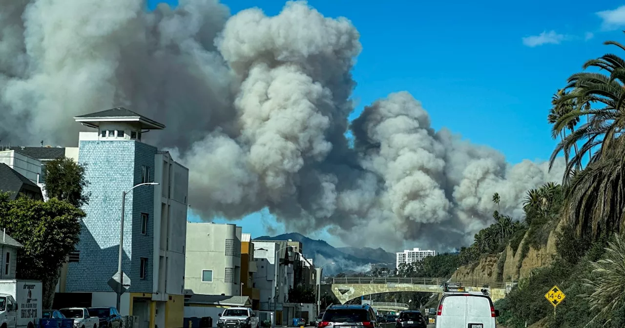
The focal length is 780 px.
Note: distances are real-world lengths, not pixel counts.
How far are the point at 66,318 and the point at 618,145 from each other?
999 inches

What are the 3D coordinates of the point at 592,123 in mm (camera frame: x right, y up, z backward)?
(12784, 1842, -35781)

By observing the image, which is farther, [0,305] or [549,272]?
[549,272]

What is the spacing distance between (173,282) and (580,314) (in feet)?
122

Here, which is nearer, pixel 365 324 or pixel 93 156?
pixel 365 324

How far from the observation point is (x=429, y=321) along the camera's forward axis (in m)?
74.9

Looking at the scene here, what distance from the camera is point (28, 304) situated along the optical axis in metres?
33.4

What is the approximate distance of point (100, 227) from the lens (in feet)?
190

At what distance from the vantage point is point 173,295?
64875 mm

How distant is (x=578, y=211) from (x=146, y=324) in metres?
36.2

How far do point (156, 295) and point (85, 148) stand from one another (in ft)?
41.7

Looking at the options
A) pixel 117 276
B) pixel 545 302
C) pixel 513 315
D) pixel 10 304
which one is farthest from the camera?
pixel 513 315

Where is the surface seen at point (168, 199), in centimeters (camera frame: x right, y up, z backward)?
(-1159, -285, -6306)

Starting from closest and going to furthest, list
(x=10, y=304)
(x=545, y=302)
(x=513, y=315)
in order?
(x=10, y=304), (x=545, y=302), (x=513, y=315)

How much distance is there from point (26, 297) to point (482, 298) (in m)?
19.7

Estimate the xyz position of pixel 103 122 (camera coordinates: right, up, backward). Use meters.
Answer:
(-16.54, 3.30, -61.84)

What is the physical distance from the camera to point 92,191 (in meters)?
58.3

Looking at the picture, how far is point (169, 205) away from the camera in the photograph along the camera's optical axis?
6319cm

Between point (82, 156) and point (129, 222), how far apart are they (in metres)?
6.12

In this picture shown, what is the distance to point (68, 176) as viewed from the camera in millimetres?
52062

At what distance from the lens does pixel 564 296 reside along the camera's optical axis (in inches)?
1572

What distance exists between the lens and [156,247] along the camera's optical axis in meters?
60.9

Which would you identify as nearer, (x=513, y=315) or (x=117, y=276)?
(x=117, y=276)
